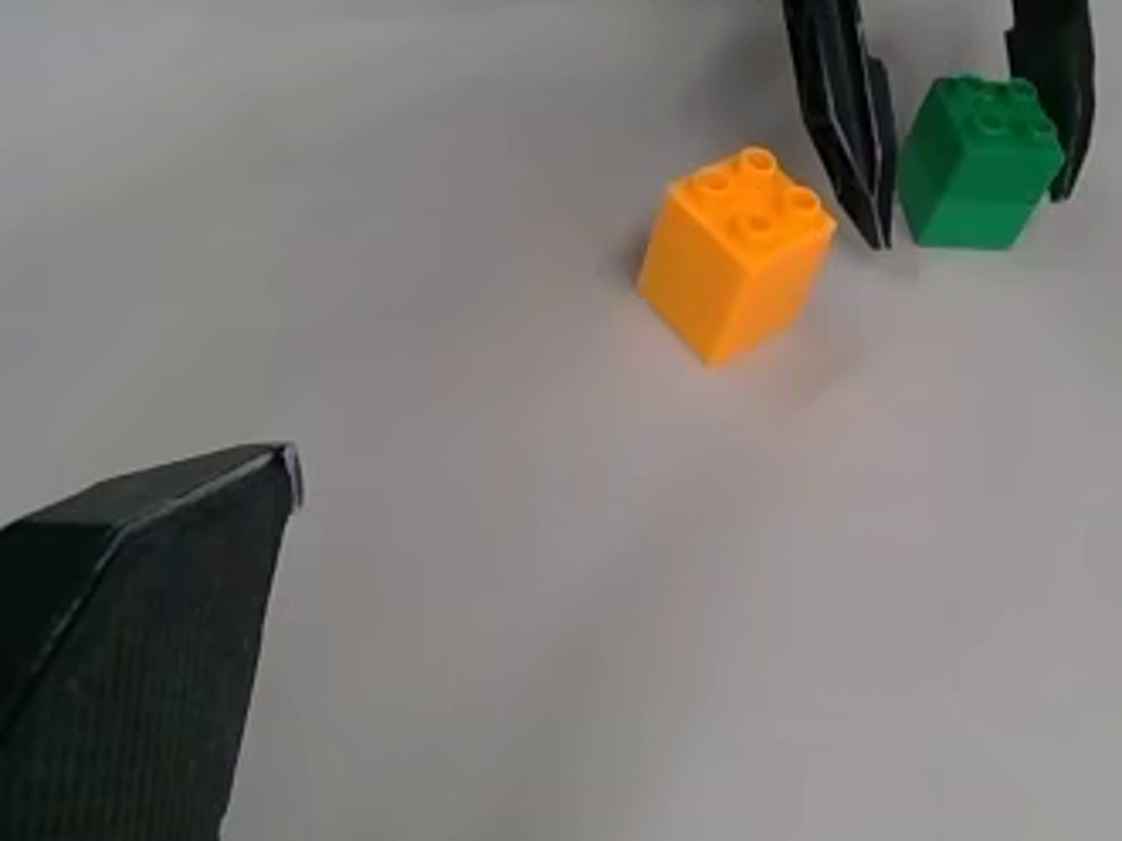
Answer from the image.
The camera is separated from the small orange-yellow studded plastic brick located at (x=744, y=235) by 0.30 m.
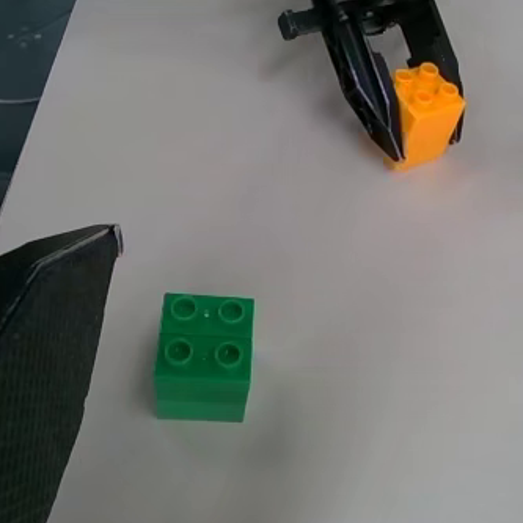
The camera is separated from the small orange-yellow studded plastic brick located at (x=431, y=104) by 0.28 m.
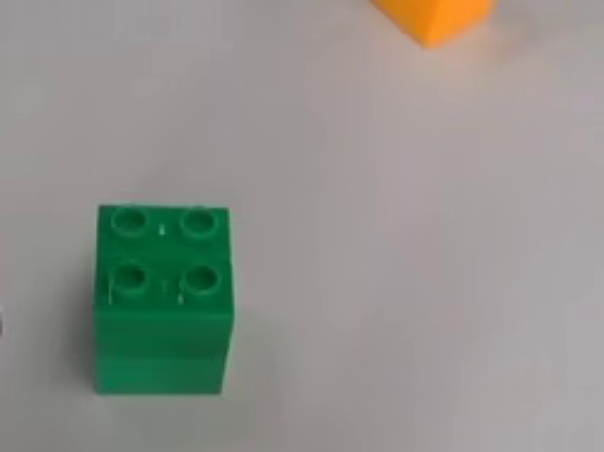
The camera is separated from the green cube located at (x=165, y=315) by 0.20 m.
